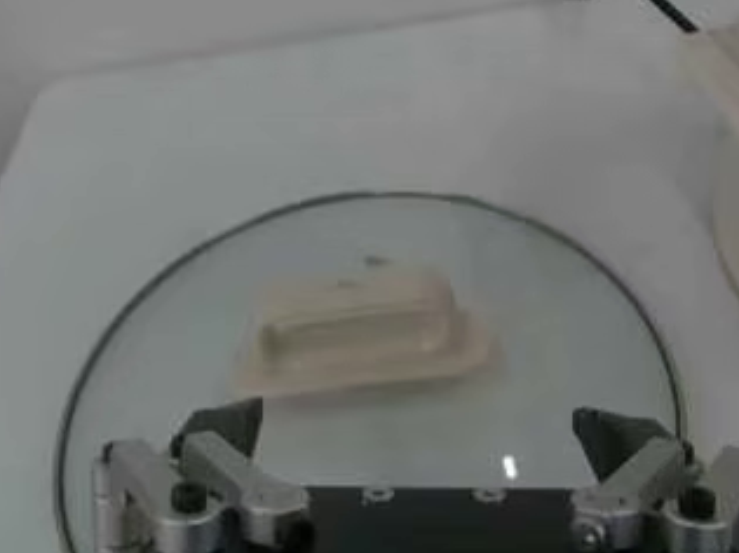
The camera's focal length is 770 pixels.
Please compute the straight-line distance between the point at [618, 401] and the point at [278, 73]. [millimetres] That's roughly 354 millimetres.
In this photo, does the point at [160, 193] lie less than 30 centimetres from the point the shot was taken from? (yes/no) No.
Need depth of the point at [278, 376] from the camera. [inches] It's 13.3 inches away.
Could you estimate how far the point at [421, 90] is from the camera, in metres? I'd estimate 0.537 metres.
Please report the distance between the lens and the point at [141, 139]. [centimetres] Around 52.6 centimetres.
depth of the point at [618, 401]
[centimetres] Estimated at 34.2 centimetres.
